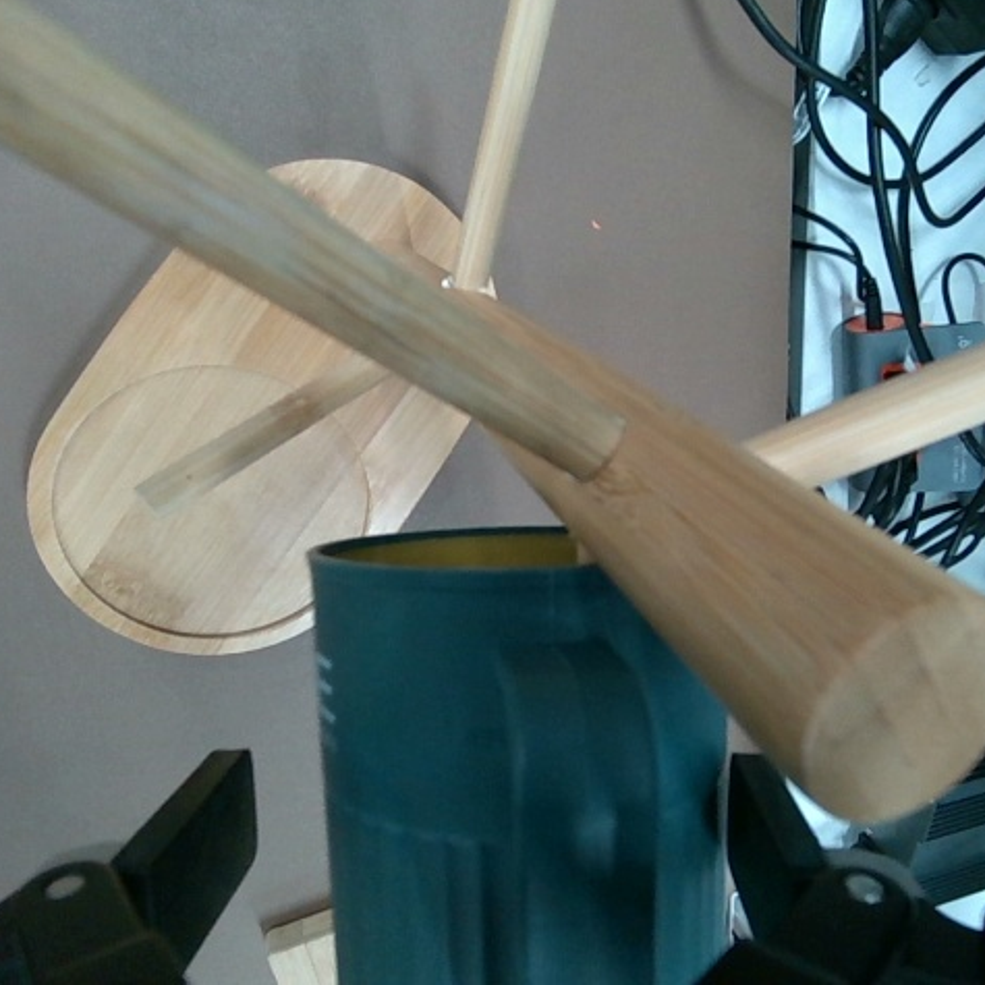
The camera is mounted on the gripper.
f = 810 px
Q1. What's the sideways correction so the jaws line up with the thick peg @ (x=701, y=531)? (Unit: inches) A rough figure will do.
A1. 1 inch right

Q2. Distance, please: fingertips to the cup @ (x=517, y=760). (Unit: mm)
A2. 59 millimetres

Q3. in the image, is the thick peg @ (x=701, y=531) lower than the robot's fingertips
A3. no

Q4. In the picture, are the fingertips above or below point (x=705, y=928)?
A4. above

